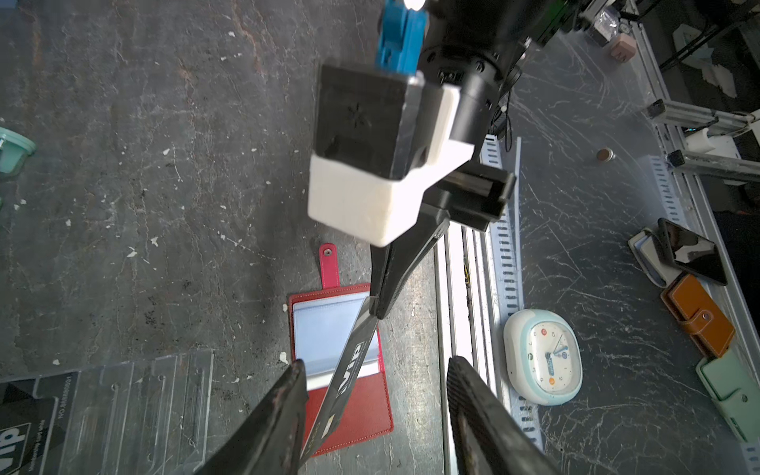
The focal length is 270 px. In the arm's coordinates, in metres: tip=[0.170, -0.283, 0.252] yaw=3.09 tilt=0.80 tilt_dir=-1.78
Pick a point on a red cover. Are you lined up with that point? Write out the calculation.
Red cover: at (368, 418)
Spot straight below the gripper: (358, 355)
Offset right in the image ≈ 0.029 m
Offset up in the image ≈ -0.081 m
Image right, in the arm's axes = (cos(yaw), sin(yaw)) = (cos(3.09), sin(3.09)) = (-0.999, 0.052)
Image up, in the arm's axes = (-sin(yaw), cos(yaw)) = (-0.052, -0.999)
Move = offset right × image right + offset up × image up = 0.029 × (-0.999, 0.052) + (-0.081) × (-0.052, -0.999) = (-0.025, 0.082) m
New position = tip + move = (0.170, -0.283) + (-0.025, 0.082) = (0.145, -0.201) m
Length of the move = √((-0.025)² + 0.082²) = 0.086 m
Lined up (within 0.02 m)? 0.086 ≥ 0.02, so no
